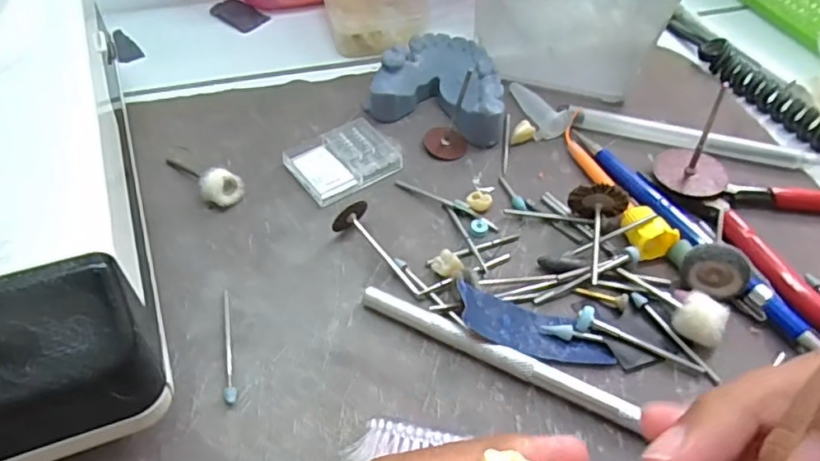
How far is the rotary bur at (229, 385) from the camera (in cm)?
21.4
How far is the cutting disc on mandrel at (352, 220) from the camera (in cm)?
23.8
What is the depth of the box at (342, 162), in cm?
27.5
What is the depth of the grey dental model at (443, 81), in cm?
30.0
